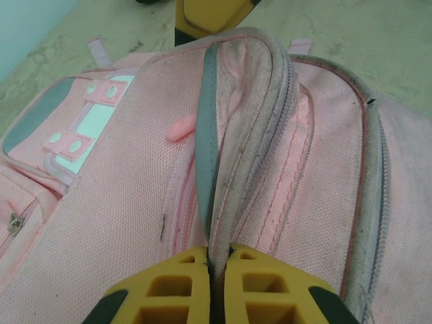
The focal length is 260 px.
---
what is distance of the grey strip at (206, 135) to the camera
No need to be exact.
12 cm.
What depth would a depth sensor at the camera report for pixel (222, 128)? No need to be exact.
Its depth is about 12 cm.
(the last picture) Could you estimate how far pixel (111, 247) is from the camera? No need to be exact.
I'd say 14 cm.
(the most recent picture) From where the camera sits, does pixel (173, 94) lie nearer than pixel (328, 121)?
no
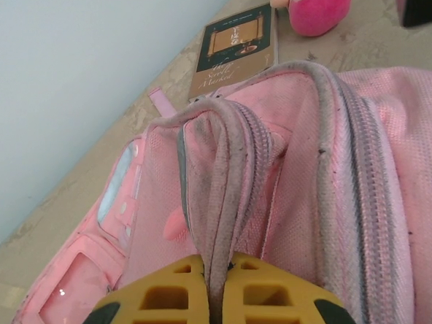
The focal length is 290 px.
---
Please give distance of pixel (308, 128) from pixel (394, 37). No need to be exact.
~38 cm
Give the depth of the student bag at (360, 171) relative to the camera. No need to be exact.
Maybe 9 cm.
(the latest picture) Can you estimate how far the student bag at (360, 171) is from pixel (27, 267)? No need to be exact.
It comes to 48 cm.
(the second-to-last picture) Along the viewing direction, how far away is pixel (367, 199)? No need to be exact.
Approximately 10 cm.
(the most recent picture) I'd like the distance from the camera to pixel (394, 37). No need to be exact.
Roughly 38 cm from the viewpoint.
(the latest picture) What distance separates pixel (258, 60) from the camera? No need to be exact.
I'd estimate 44 cm.
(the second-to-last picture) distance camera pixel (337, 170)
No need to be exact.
Estimated at 11 cm.
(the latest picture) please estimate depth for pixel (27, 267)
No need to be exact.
41 cm from the camera.
